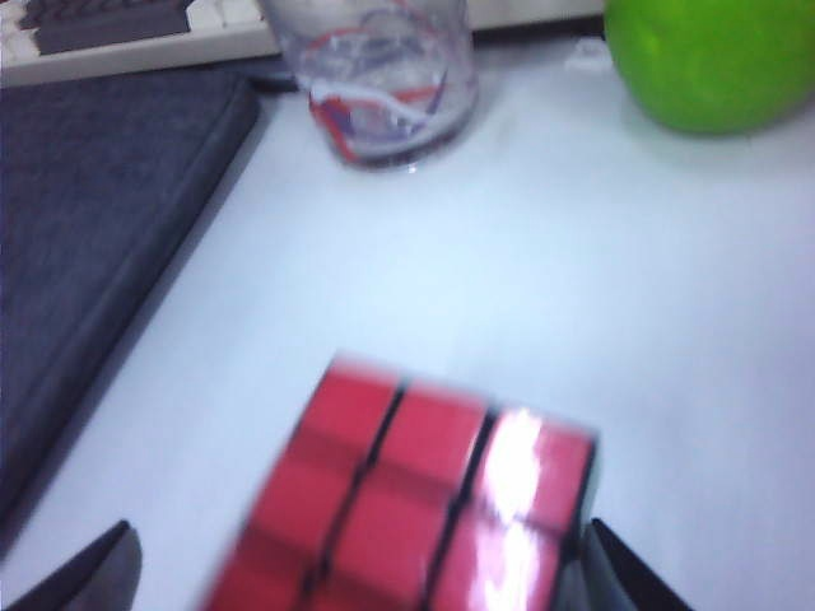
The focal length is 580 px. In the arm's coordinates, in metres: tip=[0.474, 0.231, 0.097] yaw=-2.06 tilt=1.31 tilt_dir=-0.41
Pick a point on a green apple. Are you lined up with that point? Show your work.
Green apple: at (715, 66)
Spot straight below the gripper: (366, 535)
Offset right in the picture ≈ 0.098 m
Offset up in the picture ≈ 0.139 m
Picture right, in the arm's axes = (cos(yaw), sin(yaw)) = (cos(-2.06), sin(-2.06)) = (-0.470, -0.883)
Picture up, in the arm's axes = (-sin(yaw), cos(yaw)) = (0.883, -0.470)
Move = offset right * picture right + offset up * picture up = 0.098 * (-0.470, -0.883) + 0.139 * (0.883, -0.470) = (0.077, -0.152) m
New position = tip + move = (0.474, 0.231) + (0.077, -0.152) = (0.551, 0.079) m
Distance to move = sqrt(0.077^2 + (-0.152)^2) = 0.170 m
Lined up (within 0.02 m)? 0.170 >= 0.02, so no
